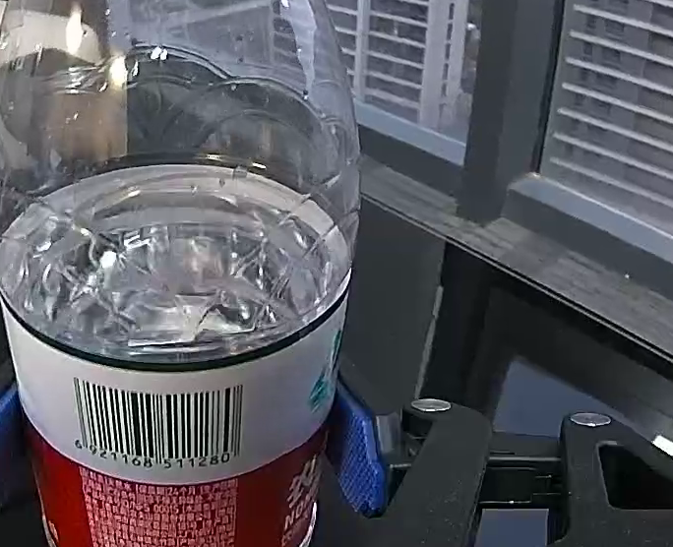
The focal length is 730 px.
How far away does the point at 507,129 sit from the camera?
1193 millimetres

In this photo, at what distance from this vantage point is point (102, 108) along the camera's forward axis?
0.092 meters

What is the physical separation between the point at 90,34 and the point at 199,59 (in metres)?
0.015

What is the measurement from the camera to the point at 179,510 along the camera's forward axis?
0.115 m

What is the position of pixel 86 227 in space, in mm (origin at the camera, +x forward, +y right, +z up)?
(97, -34, 6)

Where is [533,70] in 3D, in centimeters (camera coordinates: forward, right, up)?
(115.8, 33.5, 32.2)

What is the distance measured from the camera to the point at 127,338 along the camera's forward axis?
0.099 meters

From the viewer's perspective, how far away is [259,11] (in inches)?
3.70

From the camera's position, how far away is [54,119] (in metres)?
0.093

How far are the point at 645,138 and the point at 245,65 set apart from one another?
3.697 ft

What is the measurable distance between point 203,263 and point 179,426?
25 millimetres

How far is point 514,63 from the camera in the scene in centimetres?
113.9

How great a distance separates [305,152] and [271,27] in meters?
0.018

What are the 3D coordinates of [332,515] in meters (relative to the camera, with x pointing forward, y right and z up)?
(0.198, 0.001, -0.067)

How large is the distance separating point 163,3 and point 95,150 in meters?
0.022

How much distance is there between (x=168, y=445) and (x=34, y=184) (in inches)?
1.71

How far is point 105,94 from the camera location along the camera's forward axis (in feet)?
0.300

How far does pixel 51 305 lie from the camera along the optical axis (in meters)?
0.100
